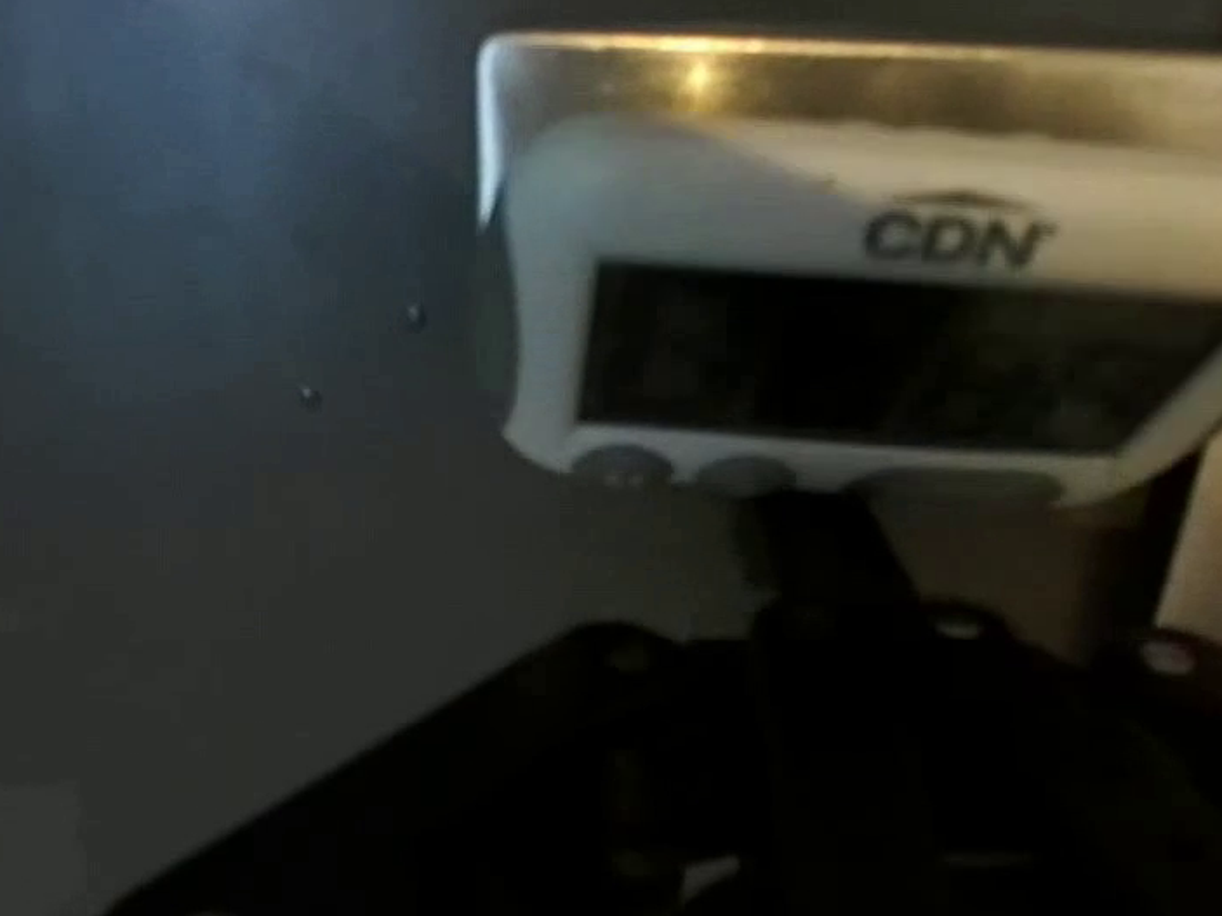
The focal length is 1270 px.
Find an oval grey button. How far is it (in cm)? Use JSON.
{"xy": [741, 477], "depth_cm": 13.6}
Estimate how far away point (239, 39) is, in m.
0.15
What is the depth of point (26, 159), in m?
0.16
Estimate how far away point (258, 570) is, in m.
0.18
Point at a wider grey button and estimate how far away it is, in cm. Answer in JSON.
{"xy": [1019, 489], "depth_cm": 13.6}
